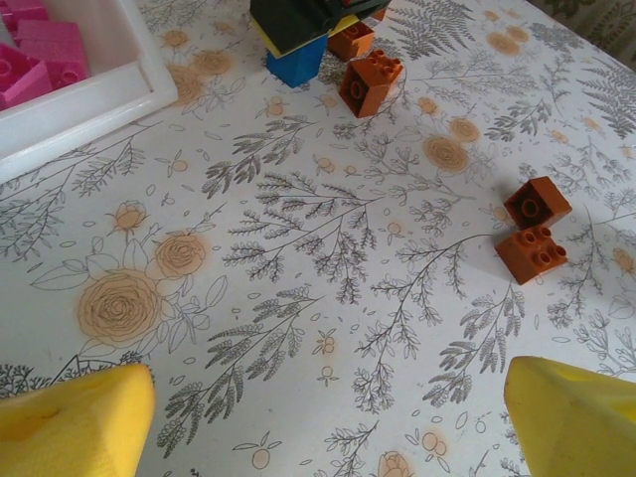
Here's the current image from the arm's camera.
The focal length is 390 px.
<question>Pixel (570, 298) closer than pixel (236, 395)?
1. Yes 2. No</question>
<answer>2.</answer>
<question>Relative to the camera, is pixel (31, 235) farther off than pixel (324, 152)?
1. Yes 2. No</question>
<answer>2.</answer>
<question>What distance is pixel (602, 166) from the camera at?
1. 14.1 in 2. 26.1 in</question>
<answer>1.</answer>
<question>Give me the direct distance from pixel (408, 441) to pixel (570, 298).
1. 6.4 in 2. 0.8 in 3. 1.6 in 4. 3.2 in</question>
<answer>1.</answer>
